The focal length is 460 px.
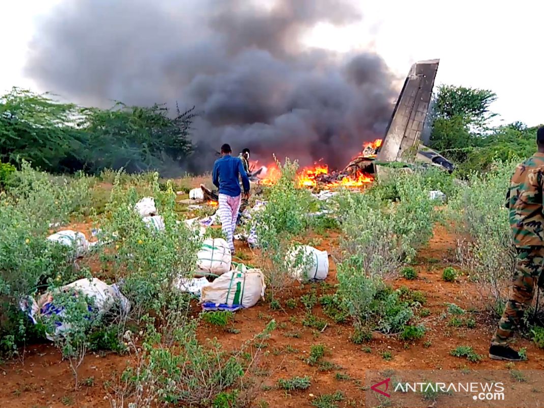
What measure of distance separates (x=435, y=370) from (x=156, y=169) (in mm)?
16372

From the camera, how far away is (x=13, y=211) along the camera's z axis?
4.21 meters

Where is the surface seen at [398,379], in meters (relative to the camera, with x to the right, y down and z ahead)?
(0.88, 1.21, 3.20)

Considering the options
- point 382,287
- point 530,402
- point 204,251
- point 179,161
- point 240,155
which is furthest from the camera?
point 179,161

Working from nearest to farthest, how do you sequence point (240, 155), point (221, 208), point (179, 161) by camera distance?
1. point (221, 208)
2. point (240, 155)
3. point (179, 161)

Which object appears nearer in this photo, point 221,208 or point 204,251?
point 204,251

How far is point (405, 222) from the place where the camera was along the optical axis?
5.82m

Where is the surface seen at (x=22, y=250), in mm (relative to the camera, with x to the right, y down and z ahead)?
(-1851, 346, 3425)

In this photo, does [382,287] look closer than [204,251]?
Yes

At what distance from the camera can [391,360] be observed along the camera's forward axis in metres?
3.50

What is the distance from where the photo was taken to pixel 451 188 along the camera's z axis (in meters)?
10.0

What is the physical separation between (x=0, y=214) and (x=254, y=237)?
3.05 metres

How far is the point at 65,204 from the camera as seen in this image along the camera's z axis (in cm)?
561

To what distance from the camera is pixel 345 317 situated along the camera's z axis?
169 inches

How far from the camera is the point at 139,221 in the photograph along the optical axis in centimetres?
405

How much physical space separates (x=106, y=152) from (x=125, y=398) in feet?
53.7

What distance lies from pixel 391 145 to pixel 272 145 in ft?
16.2

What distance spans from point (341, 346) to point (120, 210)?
7.46 feet

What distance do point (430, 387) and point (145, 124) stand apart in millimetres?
18176

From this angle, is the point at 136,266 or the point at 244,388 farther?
the point at 136,266

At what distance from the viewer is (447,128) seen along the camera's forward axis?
2069cm

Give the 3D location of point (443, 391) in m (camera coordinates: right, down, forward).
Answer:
(1.12, 1.23, 3.01)

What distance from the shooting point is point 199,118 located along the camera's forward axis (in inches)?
813
